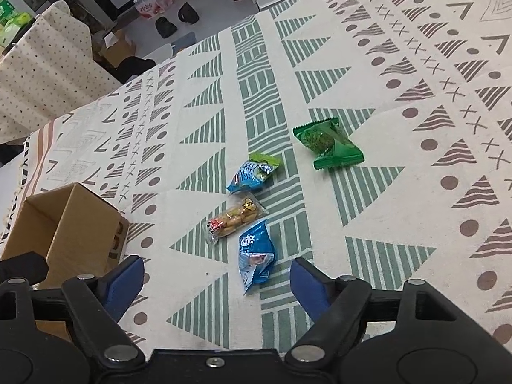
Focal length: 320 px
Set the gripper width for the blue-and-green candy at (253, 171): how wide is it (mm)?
~33 mm

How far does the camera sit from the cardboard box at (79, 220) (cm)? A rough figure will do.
~34 cm

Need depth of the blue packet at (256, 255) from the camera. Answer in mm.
~263 mm

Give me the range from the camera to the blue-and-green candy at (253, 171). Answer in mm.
~326 mm

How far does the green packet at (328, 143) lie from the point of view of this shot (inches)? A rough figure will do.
~11 in

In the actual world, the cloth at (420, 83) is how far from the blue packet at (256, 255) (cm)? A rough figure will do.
~26 cm

